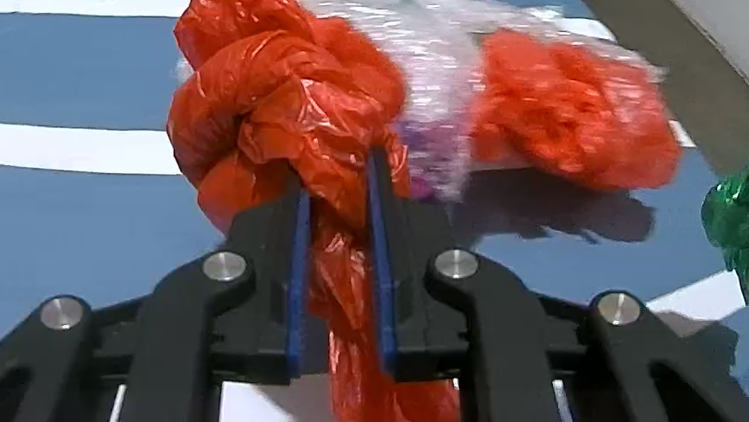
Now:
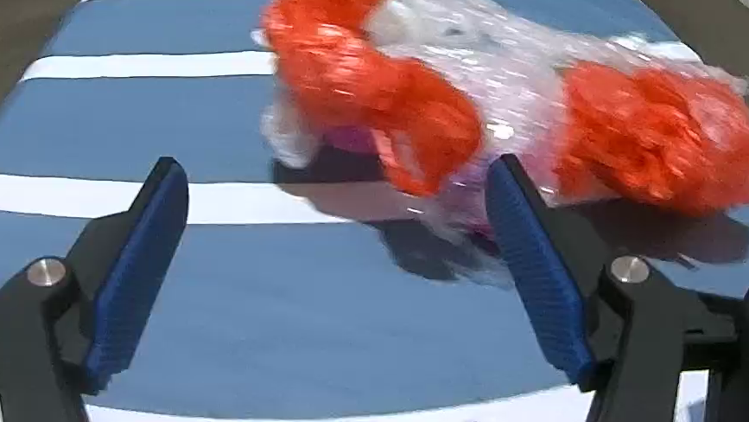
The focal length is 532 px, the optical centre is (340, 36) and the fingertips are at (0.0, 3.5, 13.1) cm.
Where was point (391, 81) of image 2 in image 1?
[313, 39]
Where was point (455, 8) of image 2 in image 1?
out of view
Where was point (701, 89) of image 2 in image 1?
[617, 71]
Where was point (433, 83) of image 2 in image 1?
[356, 44]
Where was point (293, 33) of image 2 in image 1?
out of view
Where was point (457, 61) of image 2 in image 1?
[380, 23]
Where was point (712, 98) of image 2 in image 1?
[627, 81]
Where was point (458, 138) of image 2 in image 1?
[377, 101]
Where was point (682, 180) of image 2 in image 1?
[593, 157]
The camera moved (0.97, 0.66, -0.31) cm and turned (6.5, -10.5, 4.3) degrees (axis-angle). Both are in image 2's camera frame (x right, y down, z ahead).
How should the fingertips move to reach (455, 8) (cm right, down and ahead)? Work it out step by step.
Match in image 1: out of view, so can't triangulate
Estimated depth ≈ 32.1 cm
Right of the camera ≈ 7.1 cm
Down from the camera ≈ -1.7 cm
Offset = (right, down, depth) − fingertips = (7.1, -1.7, 32.1) − (0.0, 3.5, 13.1) = (7.1, -5.2, 19.0) cm
Is that point where the fingertips would close? no
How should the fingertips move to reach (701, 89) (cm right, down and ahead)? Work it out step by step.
Match in image 1: (617, 71)
Lens distortion: too large to triangulate
Estimated depth ≈ 22.9 cm
Right of the camera ≈ 18.8 cm
Down from the camera ≈ 2.8 cm
Offset = (right, down, depth) − fingertips = (18.8, 2.8, 22.9) − (0.0, 3.5, 13.1) = (18.8, -0.7, 9.8) cm
Is that point where the fingertips would close? no
